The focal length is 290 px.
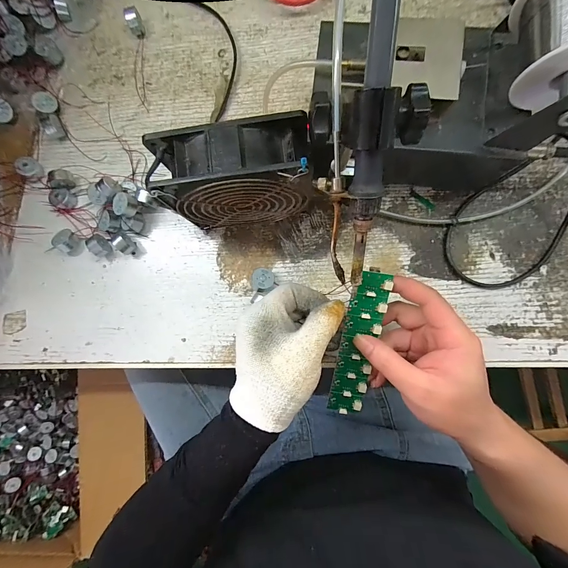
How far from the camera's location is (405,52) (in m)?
0.228

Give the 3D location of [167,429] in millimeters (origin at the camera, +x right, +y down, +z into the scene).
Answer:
(-160, 200, 387)

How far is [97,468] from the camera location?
0.482 meters

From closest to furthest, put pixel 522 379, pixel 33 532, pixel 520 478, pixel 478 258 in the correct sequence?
pixel 520 478 < pixel 478 258 < pixel 33 532 < pixel 522 379

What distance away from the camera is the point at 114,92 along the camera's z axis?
0.333m

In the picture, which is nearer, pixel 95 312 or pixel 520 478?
pixel 520 478

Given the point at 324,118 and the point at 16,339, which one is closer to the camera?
the point at 324,118

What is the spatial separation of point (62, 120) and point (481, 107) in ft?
1.420

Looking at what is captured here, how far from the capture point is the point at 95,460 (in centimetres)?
48.1

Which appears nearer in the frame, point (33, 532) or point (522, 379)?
point (33, 532)

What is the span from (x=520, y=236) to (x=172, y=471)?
1.329ft

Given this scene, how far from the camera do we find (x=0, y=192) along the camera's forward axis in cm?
31.6

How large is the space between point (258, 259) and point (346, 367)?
0.142 meters

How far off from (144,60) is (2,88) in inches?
6.55

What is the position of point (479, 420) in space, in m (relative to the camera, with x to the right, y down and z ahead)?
(0.146, 0.103, 0.219)

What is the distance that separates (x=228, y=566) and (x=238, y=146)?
372mm

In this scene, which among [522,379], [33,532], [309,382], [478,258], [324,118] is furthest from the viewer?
[522,379]

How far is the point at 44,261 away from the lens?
12.52 inches

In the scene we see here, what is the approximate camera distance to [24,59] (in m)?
0.320

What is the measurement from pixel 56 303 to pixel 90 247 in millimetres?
78

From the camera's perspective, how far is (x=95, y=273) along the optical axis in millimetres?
317

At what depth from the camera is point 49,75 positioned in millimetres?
329

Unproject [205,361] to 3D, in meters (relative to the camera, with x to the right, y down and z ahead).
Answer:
(-0.086, 0.083, 0.305)
